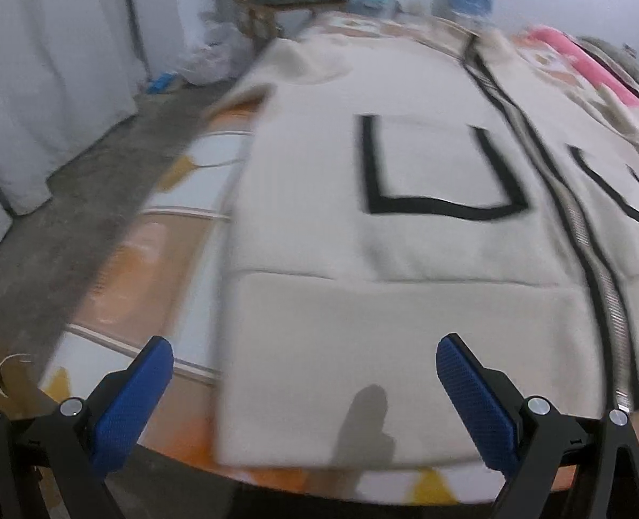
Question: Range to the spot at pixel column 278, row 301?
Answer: 0.16 m

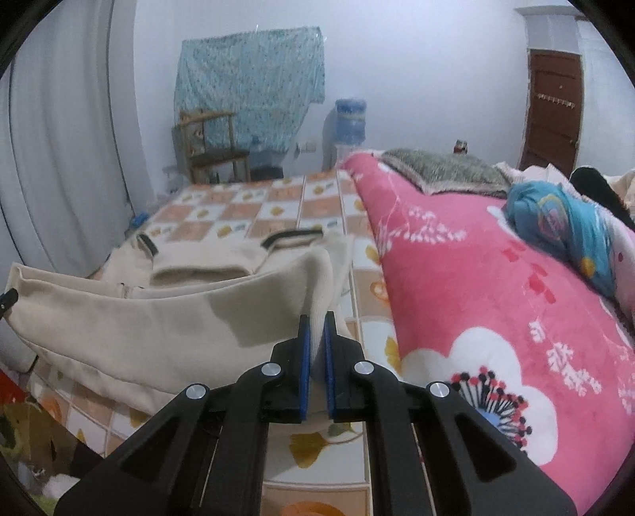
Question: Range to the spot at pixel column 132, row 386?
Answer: 0.14 m

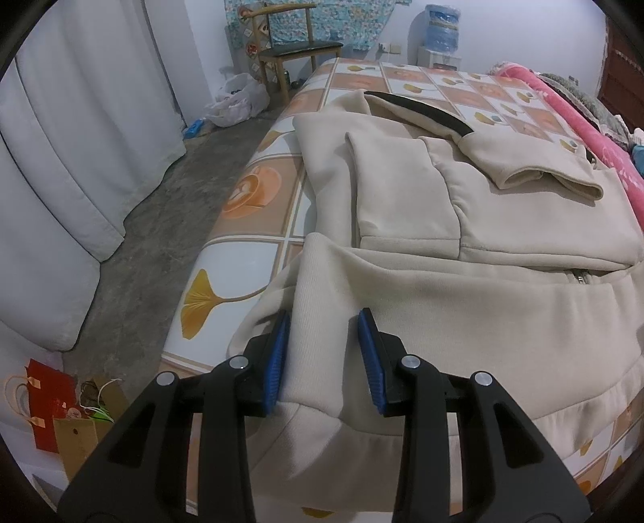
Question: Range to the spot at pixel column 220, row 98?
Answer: 1.24 m

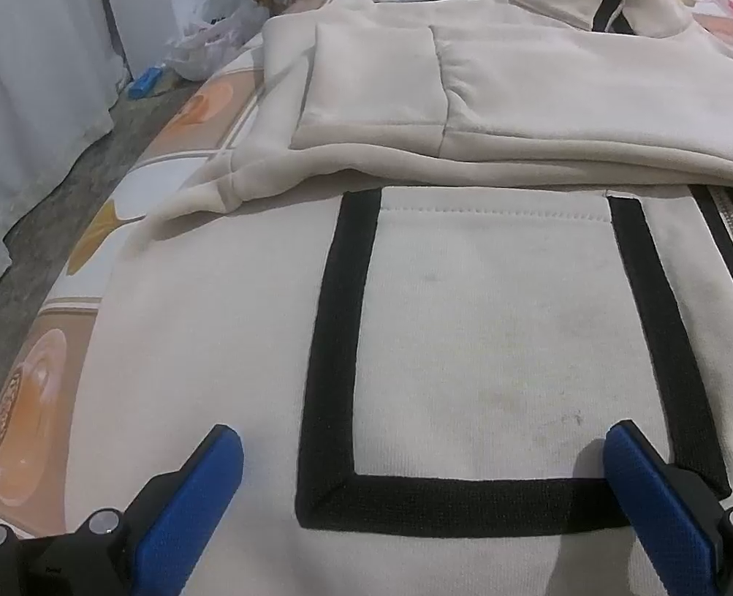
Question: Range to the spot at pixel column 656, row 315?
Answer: 0.13 m

